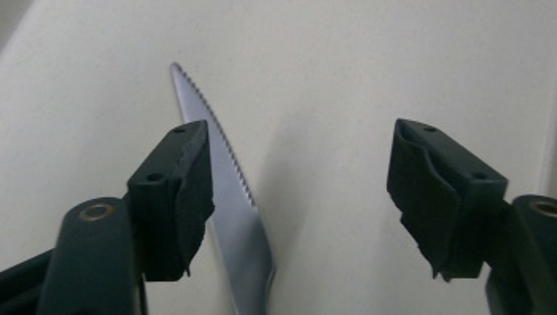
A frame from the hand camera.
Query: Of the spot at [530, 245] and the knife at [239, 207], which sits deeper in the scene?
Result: The knife at [239, 207].
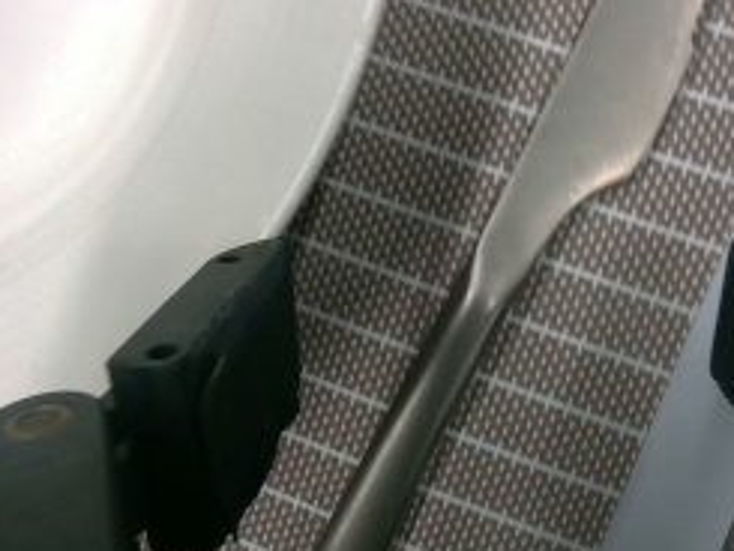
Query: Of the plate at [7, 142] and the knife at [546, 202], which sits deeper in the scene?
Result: The plate.
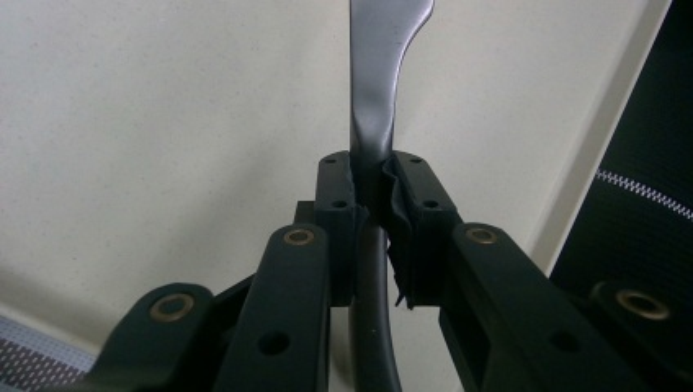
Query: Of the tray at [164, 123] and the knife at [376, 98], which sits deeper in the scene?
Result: The tray.
